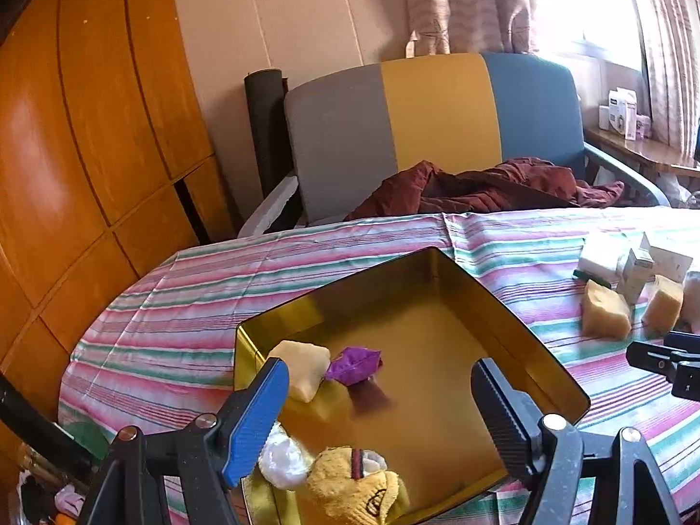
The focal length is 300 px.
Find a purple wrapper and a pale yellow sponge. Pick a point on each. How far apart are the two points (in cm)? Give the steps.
Purple wrapper: pixel (355, 365), depth ≈ 26.9 cm
Pale yellow sponge: pixel (302, 368), depth ≈ 28.5 cm
Gap in the image plane ≈ 5.6 cm
Depth gap = 28.5 - 26.9 = 1.6 cm
Straight-line distance = √(gap in the image plane² + depth gap²) = √(5.6² + 1.6²) = 5.8 cm
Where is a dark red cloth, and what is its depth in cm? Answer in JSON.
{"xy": [482, 184], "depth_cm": 63.1}
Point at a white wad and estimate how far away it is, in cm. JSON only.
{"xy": [282, 462], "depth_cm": 19.7}
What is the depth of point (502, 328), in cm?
28.6
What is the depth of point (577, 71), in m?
0.911
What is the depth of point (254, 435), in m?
0.081
